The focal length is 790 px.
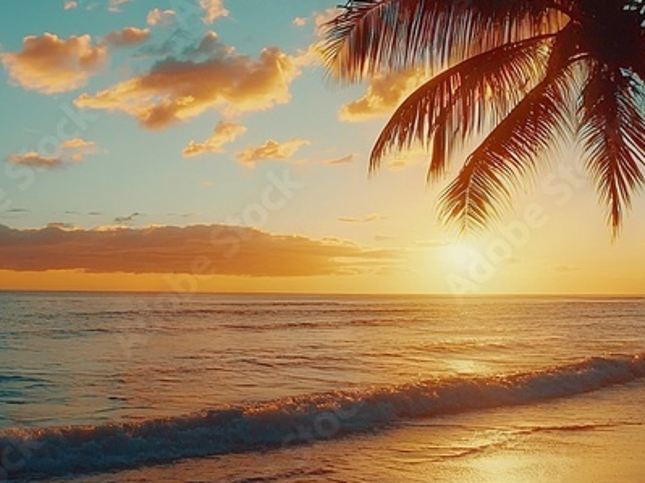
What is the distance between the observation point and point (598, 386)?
19602 mm

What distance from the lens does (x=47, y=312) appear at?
202ft

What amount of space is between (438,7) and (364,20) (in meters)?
0.75

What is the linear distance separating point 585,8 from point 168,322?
143 ft

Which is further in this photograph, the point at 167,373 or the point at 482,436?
the point at 167,373

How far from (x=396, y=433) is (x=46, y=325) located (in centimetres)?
3519

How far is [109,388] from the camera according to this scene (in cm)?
1890

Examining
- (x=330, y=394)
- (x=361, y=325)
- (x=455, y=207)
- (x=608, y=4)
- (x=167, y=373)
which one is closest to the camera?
(x=608, y=4)

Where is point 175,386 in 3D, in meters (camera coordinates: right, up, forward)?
(-3.39, -3.33, 18.86)

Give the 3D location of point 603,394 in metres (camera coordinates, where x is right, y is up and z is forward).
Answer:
(6.45, -3.47, 18.04)

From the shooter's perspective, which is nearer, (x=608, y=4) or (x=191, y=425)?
(x=608, y=4)

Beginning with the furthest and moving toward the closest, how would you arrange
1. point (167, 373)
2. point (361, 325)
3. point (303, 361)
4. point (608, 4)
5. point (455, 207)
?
point (361, 325) → point (303, 361) → point (167, 373) → point (455, 207) → point (608, 4)

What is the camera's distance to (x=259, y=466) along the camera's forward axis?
11.2 meters

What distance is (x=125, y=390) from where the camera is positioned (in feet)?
60.7

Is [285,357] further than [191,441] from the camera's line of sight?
Yes

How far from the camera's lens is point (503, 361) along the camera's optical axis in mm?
24723

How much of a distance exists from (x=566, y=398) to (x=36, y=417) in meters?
11.1

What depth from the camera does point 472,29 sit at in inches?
285

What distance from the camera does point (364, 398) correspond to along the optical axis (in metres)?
16.1

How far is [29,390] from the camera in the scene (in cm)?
1913

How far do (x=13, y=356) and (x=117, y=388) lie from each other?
10306 mm

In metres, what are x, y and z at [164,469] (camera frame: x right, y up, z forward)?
(-2.14, -3.08, 11.18)

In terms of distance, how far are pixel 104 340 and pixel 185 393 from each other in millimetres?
17392
